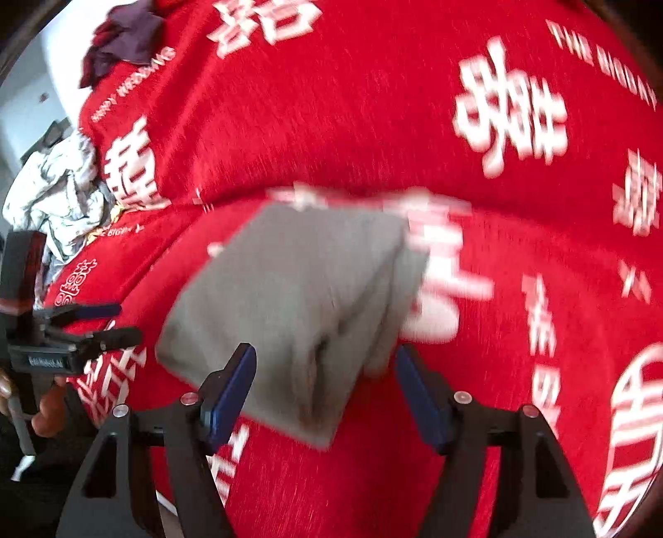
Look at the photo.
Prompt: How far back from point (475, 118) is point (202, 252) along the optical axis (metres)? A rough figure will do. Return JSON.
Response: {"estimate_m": 0.14}

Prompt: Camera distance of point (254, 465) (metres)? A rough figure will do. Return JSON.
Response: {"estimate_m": 0.16}

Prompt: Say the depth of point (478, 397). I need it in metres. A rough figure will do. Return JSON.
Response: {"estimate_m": 0.16}

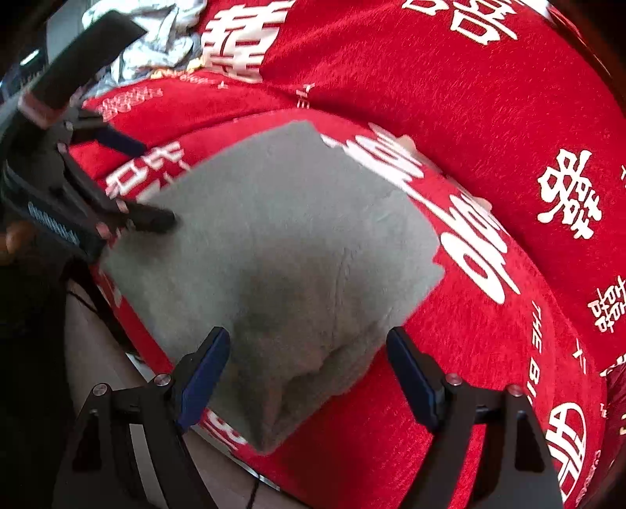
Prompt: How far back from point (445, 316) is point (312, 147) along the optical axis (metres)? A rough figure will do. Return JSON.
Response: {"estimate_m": 0.05}

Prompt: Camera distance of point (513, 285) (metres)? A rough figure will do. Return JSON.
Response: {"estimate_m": 0.26}

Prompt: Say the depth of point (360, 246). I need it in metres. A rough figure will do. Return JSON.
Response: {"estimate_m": 0.17}

